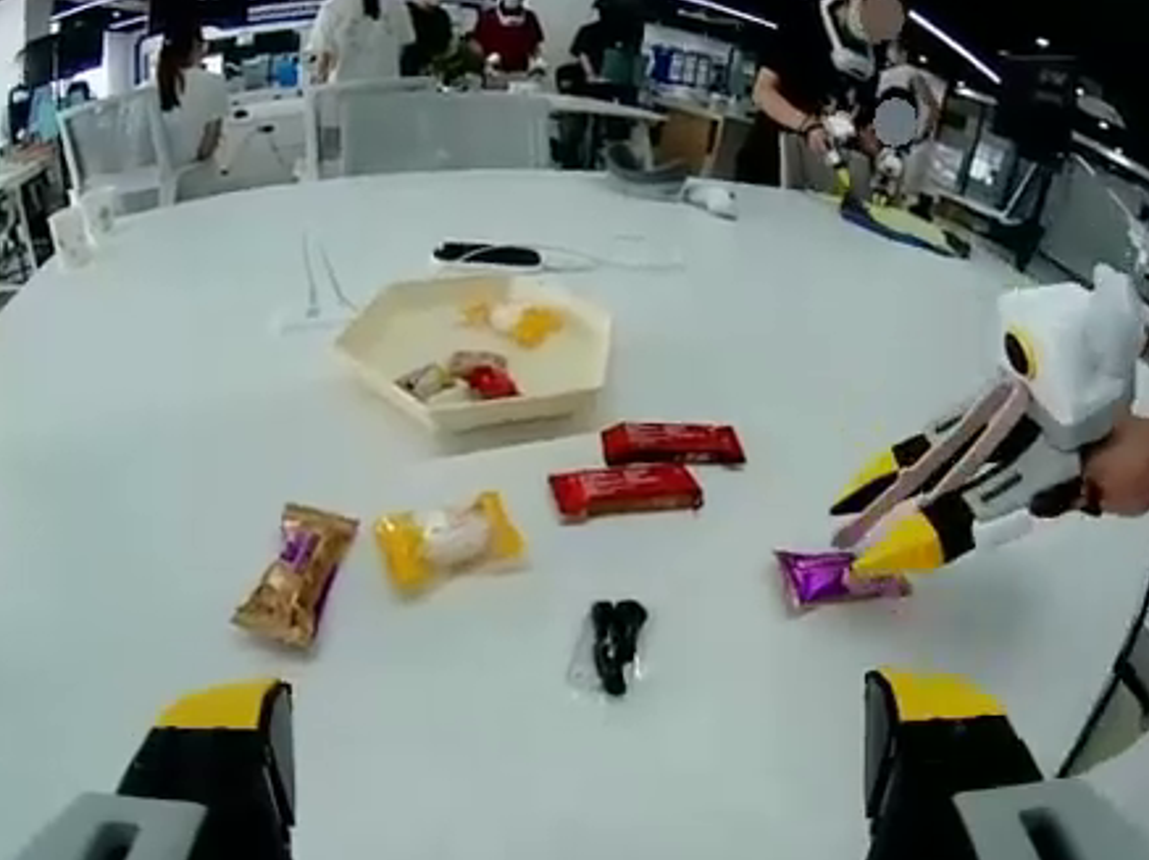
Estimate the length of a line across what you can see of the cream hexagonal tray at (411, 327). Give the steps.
Physical size ≈ 19.9 cm
Edges: (355, 366), (609, 336)
Size in the image = √((609 - 355)² + (366 - 336)²) = 256 px
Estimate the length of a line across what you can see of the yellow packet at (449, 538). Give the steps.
Physical size ≈ 6.8 cm
Edges: (385, 559), (508, 520)
Size in the image = √((508 - 385)² + (559 - 520)²) = 129 px
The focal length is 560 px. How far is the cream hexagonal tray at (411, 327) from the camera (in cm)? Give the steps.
Distance from the camera = focal length × physical size / size in the image = 560 × 19.9 / 256 = 43.5 cm
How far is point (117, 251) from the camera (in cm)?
60.0
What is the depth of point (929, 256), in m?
1.050
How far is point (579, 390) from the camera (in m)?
0.369
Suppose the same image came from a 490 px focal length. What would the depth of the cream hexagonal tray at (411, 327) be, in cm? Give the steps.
Distance from the camera = focal length × physical size / size in the image = 490 × 19.9 / 256 = 38.1 cm
